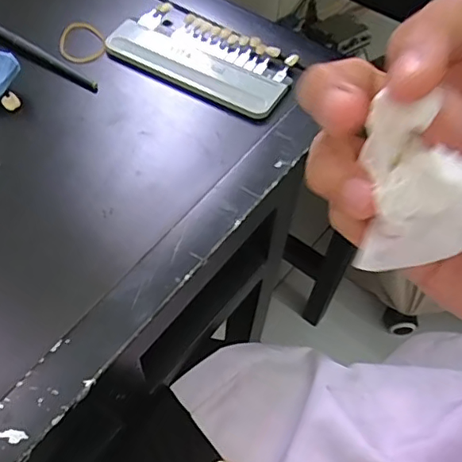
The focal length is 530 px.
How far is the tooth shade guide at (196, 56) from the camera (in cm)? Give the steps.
Opposite edges: (122, 22), (285, 94)
Actual span ≈ 14.0 cm
Apparent span = √((285 − 122)² + (94 − 22)²) = 178 px
Depth = focal length × actual span ÷ apparent span = 530 × 14.0 ÷ 178 = 41.7 cm
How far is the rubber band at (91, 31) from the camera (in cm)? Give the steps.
Opposite edges: (58, 43), (105, 43)
Actual span ≈ 3.9 cm
Apparent span = 105 − 58 = 47 px
Depth = focal length × actual span ÷ apparent span = 530 × 3.9 ÷ 47 = 44.0 cm
